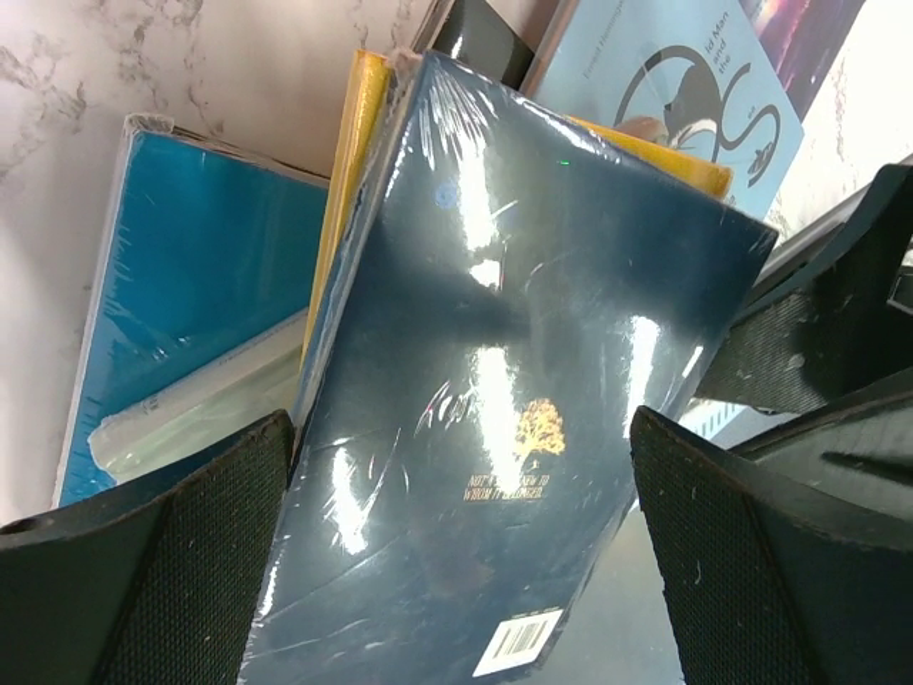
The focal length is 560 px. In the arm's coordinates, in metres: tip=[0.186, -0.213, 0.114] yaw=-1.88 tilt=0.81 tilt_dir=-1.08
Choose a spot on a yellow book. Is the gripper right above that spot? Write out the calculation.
Yellow book: at (368, 72)
Spot straight below the gripper: (446, 407)
Offset right in the picture ≈ -0.017 m
Offset up in the picture ≈ 0.083 m
Picture right, in the arm's axes = (cos(yaw), sin(yaw)) = (cos(-1.88), sin(-1.88)) = (-0.304, -0.953)
Picture up, in the arm's axes = (-sin(yaw), cos(yaw)) = (0.953, -0.304)
Move = offset right × picture right + offset up × picture up = -0.017 × (-0.304, -0.953) + 0.083 × (0.953, -0.304) = (0.084, -0.009) m
Goal = tip + move = (0.186, -0.213) + (0.084, -0.009) = (0.270, -0.222) m
Distance to move = √(0.084² + (-0.009)²) = 0.084 m
Lined up (within 0.02 m)? 0.084 ≥ 0.02, so no
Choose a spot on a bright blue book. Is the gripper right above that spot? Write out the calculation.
Bright blue book: at (210, 241)
Spot straight below the gripper: (446, 407)
Offset right in the picture ≈ -0.043 m
Offset up in the picture ≈ 0.042 m
Picture right, in the arm's axes = (cos(yaw), sin(yaw)) = (cos(-1.88), sin(-1.88)) = (-0.304, -0.953)
Picture up, in the arm's axes = (-sin(yaw), cos(yaw)) = (0.953, -0.304)
Move = offset right × picture right + offset up × picture up = -0.043 × (-0.304, -0.953) + 0.042 × (0.953, -0.304) = (0.053, 0.028) m
Goal = tip + move = (0.186, -0.213) + (0.053, 0.028) = (0.239, -0.185) m
Distance to move = √(0.053² + 0.028²) = 0.060 m
Lined up (within 0.02 m)? 0.060 ≥ 0.02, so no
